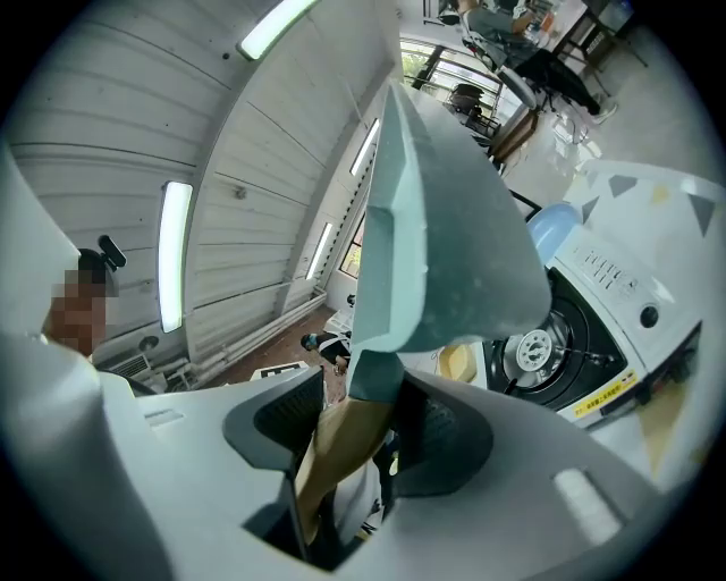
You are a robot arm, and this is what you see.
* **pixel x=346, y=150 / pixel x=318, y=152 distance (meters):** 0.52
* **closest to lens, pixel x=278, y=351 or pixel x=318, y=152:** pixel x=318, y=152
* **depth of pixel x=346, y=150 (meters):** 2.41
